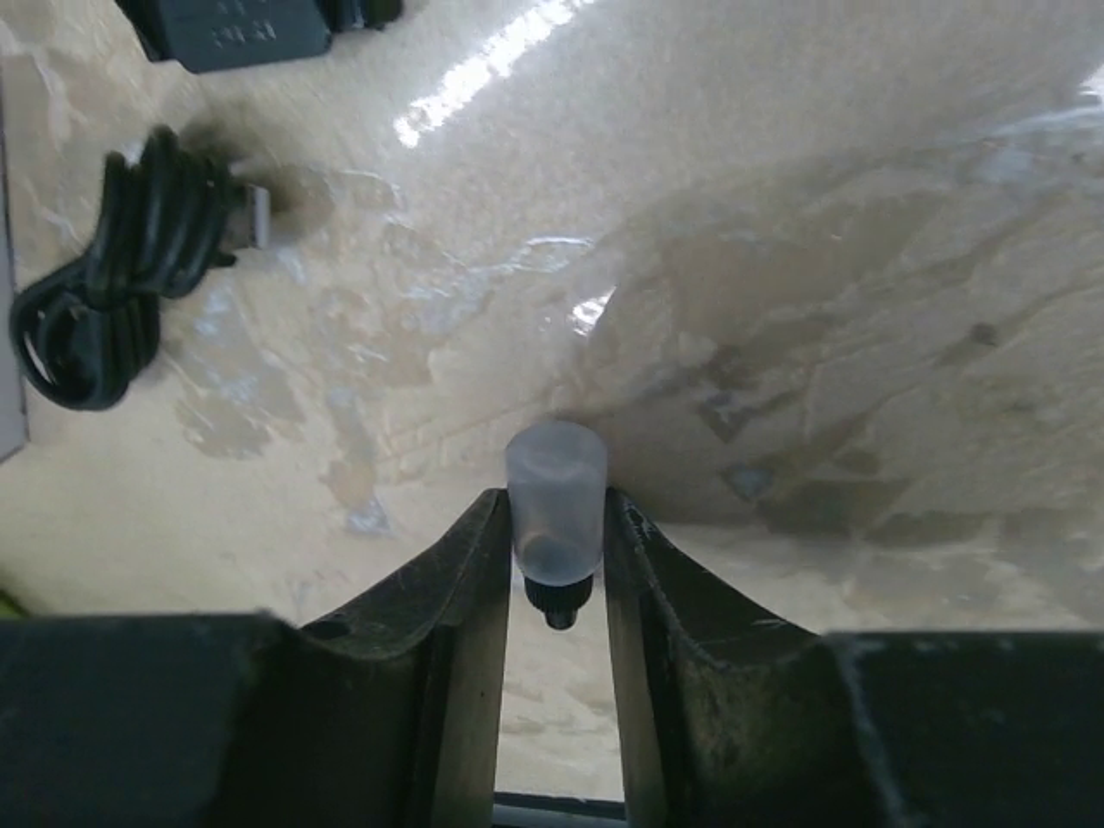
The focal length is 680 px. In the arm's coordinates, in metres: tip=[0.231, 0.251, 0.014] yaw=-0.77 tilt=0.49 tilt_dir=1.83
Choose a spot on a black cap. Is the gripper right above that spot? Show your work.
Black cap: at (561, 602)
Going straight down, the gripper lands at: (559, 506)
Offset right in the image ~ 0.005 m
Offset up in the image ~ -0.020 m
Image right, in the arm's axes = (cos(yaw), sin(yaw)) = (cos(-0.77), sin(-0.77)) = (0.718, -0.696)
Image up, in the arm's axes = (-sin(yaw), cos(yaw)) = (0.696, 0.718)
Move = offset right * image right + offset up * image up = 0.005 * (0.718, -0.696) + (-0.020) * (0.696, 0.718) = (-0.010, -0.018) m
Goal = tip + move = (0.231, 0.251) + (-0.010, -0.018) = (0.221, 0.233) m
Distance to move = sqrt((-0.010)**2 + (-0.018)**2) = 0.021 m
Lined up (within 0.02 m)? 0.021 >= 0.02, so no
